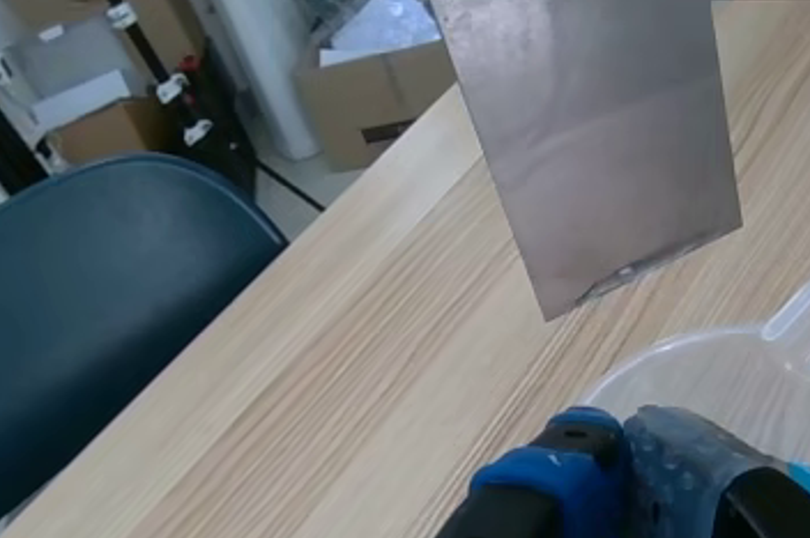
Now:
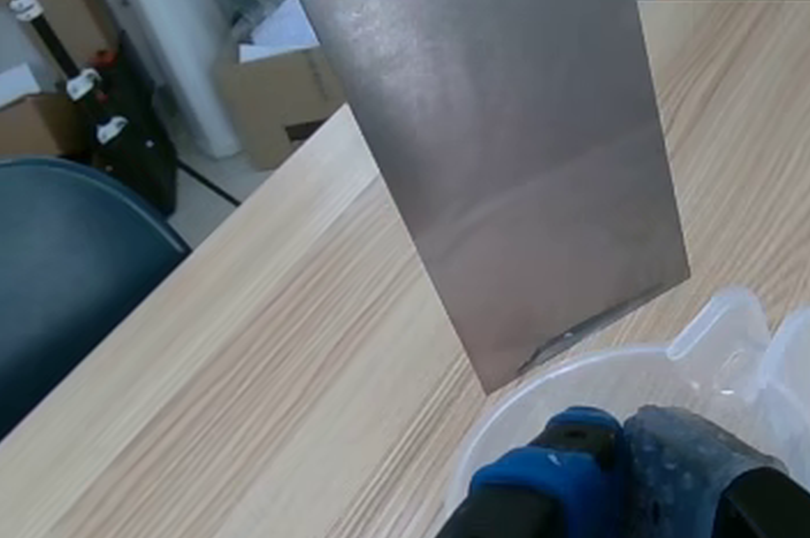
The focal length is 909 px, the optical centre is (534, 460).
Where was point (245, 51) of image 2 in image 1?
[324, 56]
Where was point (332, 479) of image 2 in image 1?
[427, 457]
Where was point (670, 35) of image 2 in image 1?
[754, 35]
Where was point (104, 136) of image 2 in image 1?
[191, 139]
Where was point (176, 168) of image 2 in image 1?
[256, 170]
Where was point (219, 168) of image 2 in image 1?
[297, 170]
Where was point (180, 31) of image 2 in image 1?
[263, 36]
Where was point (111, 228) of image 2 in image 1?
[216, 221]
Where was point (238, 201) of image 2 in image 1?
[319, 200]
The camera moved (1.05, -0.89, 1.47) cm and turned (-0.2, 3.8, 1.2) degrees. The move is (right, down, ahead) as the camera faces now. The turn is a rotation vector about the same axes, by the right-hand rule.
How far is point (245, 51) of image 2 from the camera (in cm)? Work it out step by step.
Match in image 1: (324, 56)
Lens distortion: small
Corrected for the turn = (324, 56) rotated by (0.2, -3.8, -1.2) degrees = (250, 50)
Shift in x = 250 - 245 = 5 px, too small to triangulate
Depth by eye: about 200.1 cm
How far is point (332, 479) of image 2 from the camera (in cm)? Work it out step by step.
Match in image 1: (427, 457)
Lens distortion: small
Corrected for the turn = (427, 457) rotated by (0.2, -3.8, -1.2) degrees = (365, 457)
Shift in x = 365 - 332 = 33 px
Pixels from centre = 365 - 534 = -169 px
Depth = (focal length * move right - pixels from centre * move ahead) / shift = (909 * 1.05 - (-169) * 1.47) / 33 = (954.45 - (-248.43)) / 33 = 1202.88 / 33 = 36.5 cm
